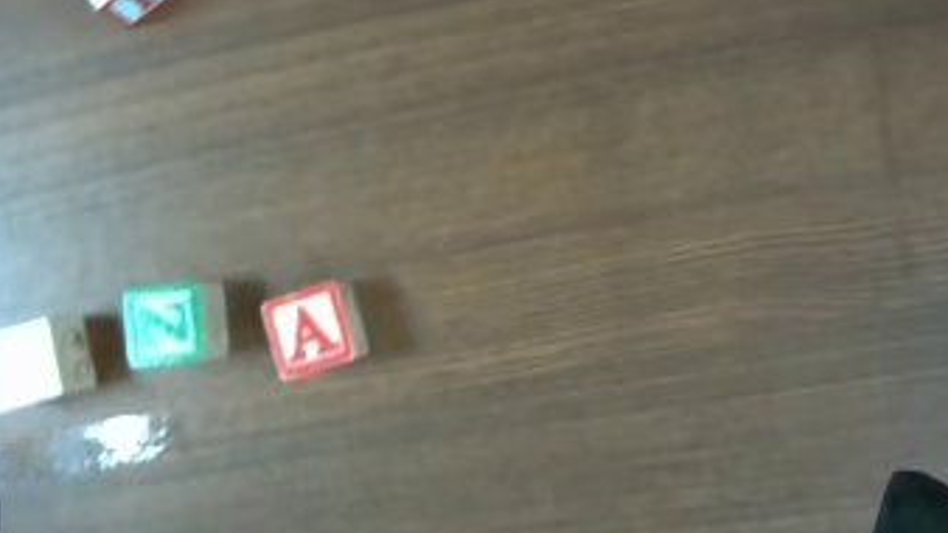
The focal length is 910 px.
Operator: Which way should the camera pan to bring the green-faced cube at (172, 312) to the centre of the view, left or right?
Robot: left
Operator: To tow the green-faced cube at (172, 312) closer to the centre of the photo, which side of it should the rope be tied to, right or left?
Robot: right
